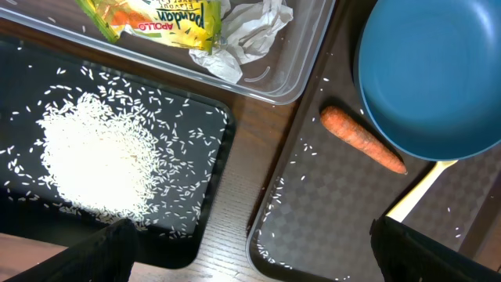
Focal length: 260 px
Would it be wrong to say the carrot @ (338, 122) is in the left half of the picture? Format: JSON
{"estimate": "yes"}
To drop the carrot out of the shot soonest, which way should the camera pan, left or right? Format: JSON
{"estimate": "left"}
